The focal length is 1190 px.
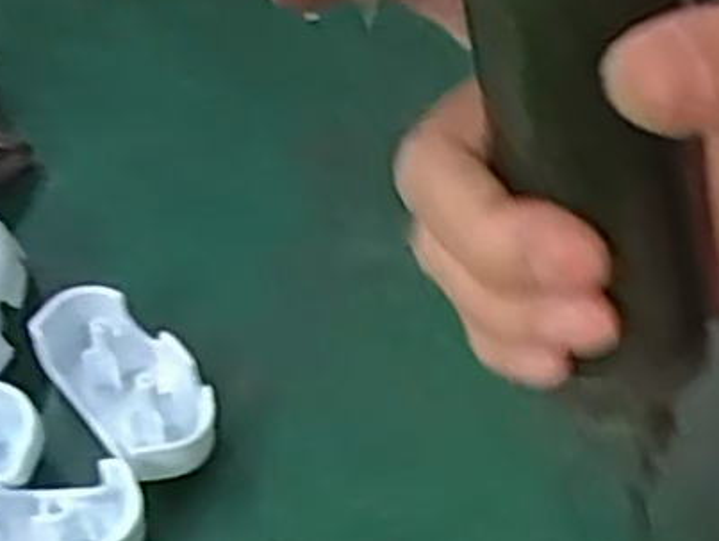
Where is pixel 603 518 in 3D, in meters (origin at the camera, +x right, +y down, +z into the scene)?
(0.070, 0.071, 0.334)

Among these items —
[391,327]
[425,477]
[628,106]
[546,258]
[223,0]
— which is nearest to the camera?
[628,106]

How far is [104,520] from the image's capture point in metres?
0.332

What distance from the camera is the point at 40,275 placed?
0.390 m

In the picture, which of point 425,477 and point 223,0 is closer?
point 425,477

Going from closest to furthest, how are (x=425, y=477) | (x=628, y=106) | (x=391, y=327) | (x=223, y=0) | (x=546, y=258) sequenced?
(x=628, y=106) < (x=546, y=258) < (x=425, y=477) < (x=391, y=327) < (x=223, y=0)

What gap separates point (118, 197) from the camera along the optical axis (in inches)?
16.81

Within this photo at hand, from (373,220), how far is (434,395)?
2.92 inches

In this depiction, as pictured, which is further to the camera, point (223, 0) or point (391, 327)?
point (223, 0)

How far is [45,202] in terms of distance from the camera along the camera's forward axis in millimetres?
420

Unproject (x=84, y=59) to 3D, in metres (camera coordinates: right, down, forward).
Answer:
(-0.103, -0.079, 0.465)

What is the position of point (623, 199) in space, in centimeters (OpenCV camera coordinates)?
(5.0, -1.4, 22.2)

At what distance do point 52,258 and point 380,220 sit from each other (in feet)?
0.360

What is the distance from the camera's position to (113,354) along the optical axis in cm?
35.5

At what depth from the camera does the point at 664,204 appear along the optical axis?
226 millimetres

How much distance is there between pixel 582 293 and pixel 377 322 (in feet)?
0.568

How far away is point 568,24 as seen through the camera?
20.1cm

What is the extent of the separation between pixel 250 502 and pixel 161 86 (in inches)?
7.18

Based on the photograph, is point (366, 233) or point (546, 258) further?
point (366, 233)

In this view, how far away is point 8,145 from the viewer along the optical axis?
1.352 ft

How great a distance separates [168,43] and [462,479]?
218 mm

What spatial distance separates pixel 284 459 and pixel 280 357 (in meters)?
0.040

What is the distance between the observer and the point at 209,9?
48.0 centimetres
